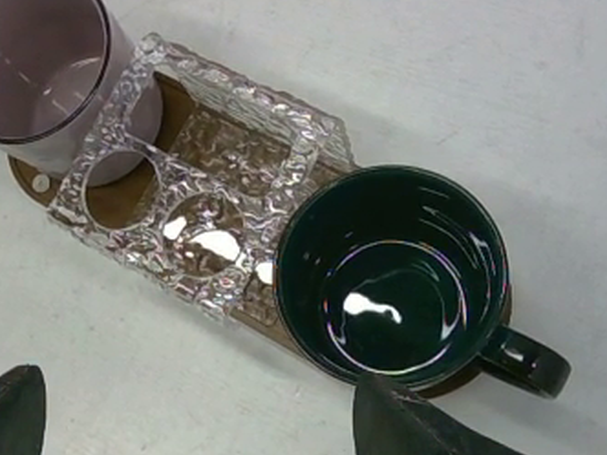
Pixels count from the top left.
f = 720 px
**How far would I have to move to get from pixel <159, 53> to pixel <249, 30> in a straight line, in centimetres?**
13.1 cm

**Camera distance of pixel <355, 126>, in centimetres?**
42.1 cm

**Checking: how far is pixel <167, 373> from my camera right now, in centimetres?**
40.2 cm

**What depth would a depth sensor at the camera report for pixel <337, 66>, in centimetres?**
43.2 cm

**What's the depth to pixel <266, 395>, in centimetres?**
39.0 cm

